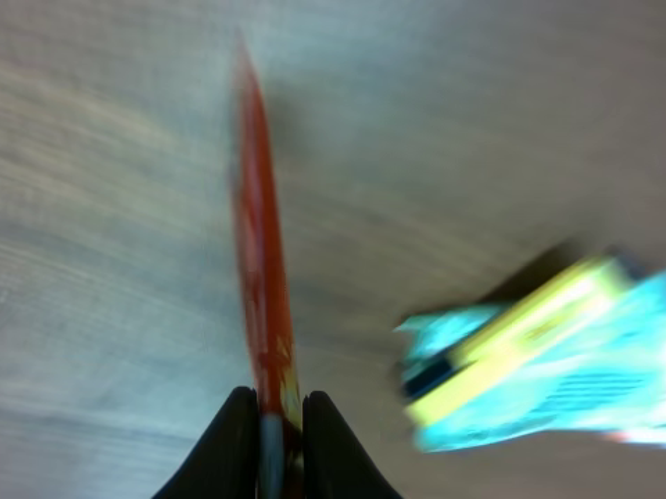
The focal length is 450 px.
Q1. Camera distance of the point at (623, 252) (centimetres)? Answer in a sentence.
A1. The point at (623, 252) lies at roughly 25.1 cm from the camera.

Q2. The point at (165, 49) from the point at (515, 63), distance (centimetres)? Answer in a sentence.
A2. Taking depth into account, the point at (165, 49) and the point at (515, 63) are 16.2 cm apart.

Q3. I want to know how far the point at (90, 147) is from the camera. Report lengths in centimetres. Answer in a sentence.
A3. Seen from the camera, the point at (90, 147) lies at a depth of 20.7 cm.

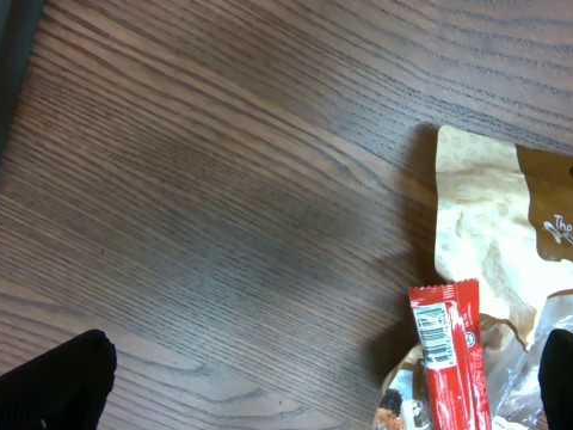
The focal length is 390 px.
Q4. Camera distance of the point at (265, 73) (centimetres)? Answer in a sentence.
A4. The point at (265, 73) lies at roughly 20.5 cm from the camera.

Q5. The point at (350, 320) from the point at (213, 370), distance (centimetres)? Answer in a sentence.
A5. Taking depth into account, the point at (350, 320) and the point at (213, 370) are 9.2 cm apart.

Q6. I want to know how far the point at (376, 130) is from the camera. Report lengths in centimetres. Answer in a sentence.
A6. Seen from the camera, the point at (376, 130) lies at a depth of 20.9 cm.

